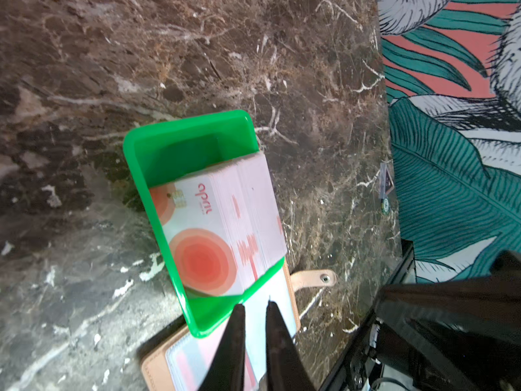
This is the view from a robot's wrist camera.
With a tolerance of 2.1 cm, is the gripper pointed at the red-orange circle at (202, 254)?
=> no
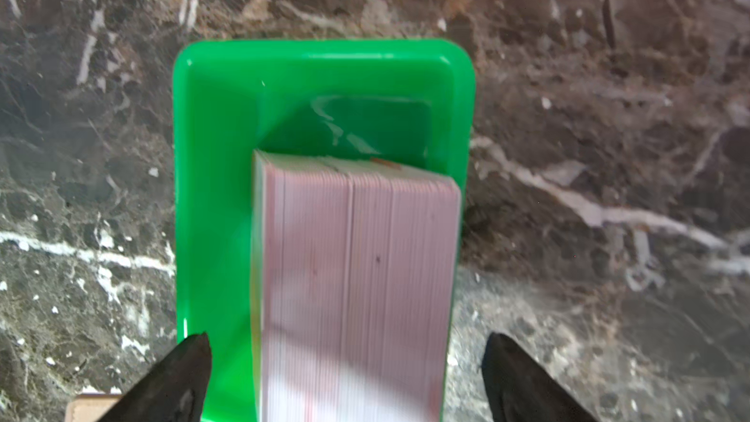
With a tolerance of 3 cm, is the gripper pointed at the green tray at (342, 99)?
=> no
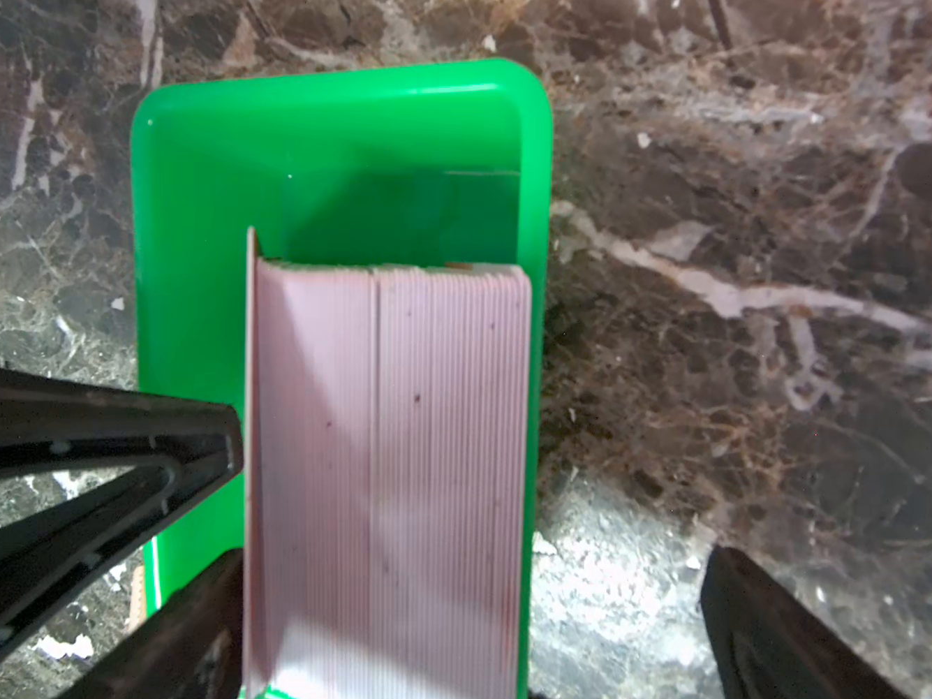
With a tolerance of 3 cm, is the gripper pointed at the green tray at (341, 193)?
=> no
